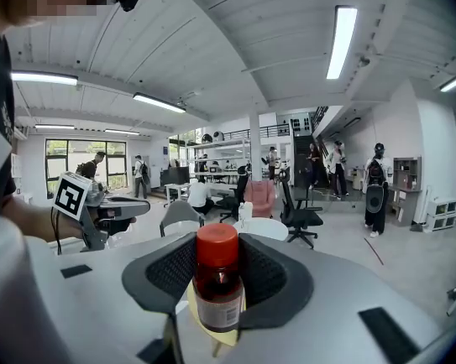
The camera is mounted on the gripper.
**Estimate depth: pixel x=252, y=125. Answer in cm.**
316.8 cm

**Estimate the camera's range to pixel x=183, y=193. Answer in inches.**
154.0 in

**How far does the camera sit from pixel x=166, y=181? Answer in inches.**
140.8 in

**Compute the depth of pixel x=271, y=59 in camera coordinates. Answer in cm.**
141.0 cm

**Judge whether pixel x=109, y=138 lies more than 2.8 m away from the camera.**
yes

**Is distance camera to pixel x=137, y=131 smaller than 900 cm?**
yes

